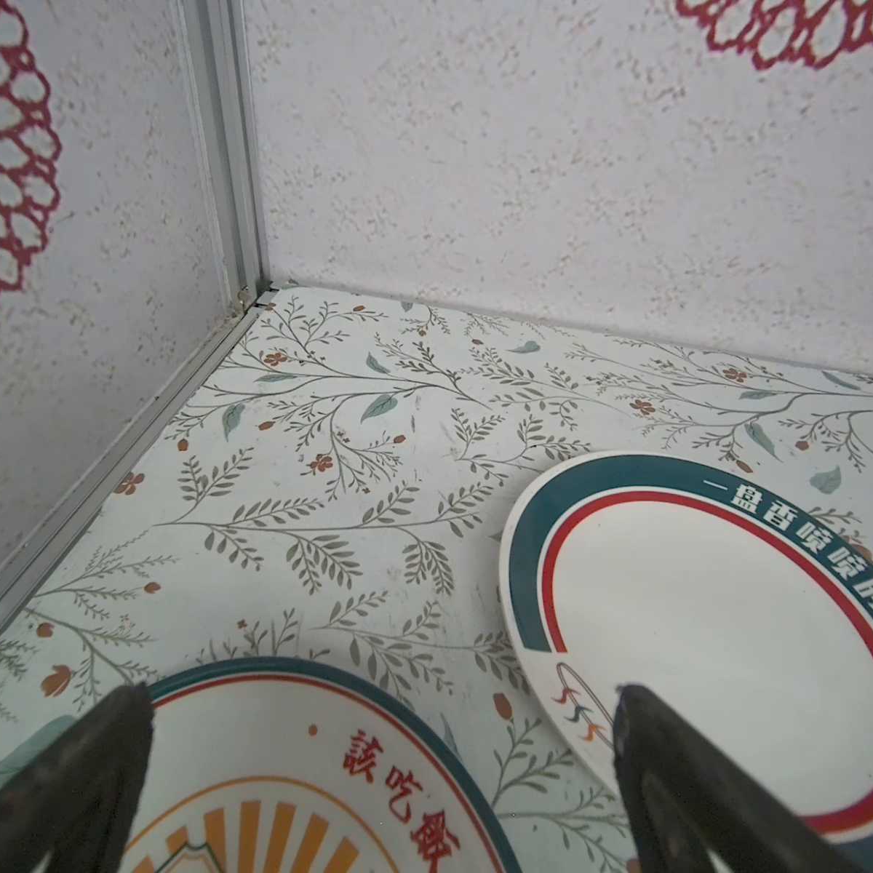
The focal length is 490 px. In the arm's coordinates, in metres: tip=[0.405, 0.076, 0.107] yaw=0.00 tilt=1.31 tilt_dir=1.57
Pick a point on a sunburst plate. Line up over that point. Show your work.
Sunburst plate: at (298, 772)
Going straight down, the gripper lands at: (384, 835)
Error right in the image ≈ -0.031 m
Error up in the image ≈ 0.017 m
Image right, in the arm's axes = (cos(yaw), sin(yaw)) = (cos(0.00), sin(0.00)) = (1.000, 0.000)
Image up, in the arm's axes = (-sin(yaw), cos(yaw)) = (0.000, 1.000)
Move = error right × image right + error up × image up = -0.031 × (1.000, 0.000) + 0.017 × (0.000, 1.000) = (-0.031, 0.017) m
New position = tip + move = (0.405, 0.076) + (-0.031, 0.017) = (0.374, 0.093) m
Distance to move = √((-0.031)² + 0.017²) = 0.035 m
Lined up before the move (within 0.02 m)? 0.035 ≥ 0.02, so no
